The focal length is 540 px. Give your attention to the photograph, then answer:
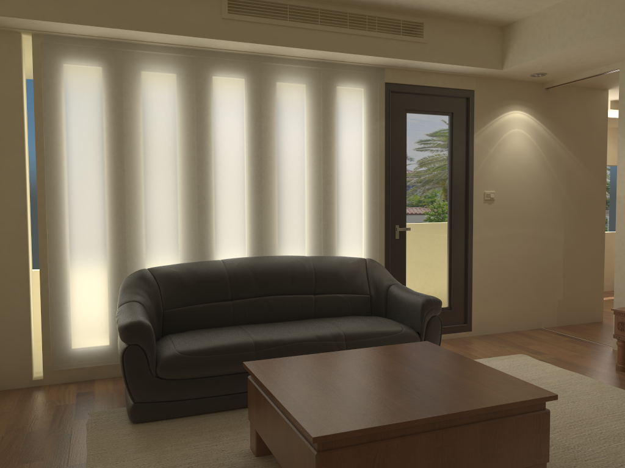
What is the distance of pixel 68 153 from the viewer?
4021 millimetres

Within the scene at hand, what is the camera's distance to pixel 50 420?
3387 mm

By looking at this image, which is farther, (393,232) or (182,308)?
(393,232)

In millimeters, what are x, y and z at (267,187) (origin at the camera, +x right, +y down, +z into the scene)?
(-386, -397, 4600)

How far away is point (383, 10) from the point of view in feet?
15.1

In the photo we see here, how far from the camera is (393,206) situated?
16.7ft

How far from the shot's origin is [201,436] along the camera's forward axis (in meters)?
3.14

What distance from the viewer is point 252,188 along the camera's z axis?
4.55 metres

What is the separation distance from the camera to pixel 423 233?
5.28 meters

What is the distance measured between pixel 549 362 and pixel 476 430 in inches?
103

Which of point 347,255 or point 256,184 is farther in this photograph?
point 347,255

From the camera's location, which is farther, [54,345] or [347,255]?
[347,255]

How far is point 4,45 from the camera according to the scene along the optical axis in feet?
12.6

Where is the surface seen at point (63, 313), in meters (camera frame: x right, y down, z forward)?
(-1.87, 0.60, 4.06)

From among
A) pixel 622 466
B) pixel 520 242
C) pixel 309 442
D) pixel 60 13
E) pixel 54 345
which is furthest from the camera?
pixel 520 242

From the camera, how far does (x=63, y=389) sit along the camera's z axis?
13.0 feet

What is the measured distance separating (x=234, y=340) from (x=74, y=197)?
168cm

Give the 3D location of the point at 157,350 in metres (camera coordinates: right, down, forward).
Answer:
(-1.00, 0.75, 3.49)

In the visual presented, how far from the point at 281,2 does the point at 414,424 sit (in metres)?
3.40

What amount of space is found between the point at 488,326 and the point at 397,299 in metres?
1.71

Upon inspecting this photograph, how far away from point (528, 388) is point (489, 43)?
3590 millimetres

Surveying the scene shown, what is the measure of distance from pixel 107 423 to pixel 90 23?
8.84 feet

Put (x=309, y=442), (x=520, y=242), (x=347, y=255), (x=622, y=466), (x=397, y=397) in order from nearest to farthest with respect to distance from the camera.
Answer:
(x=309, y=442) → (x=397, y=397) → (x=622, y=466) → (x=347, y=255) → (x=520, y=242)
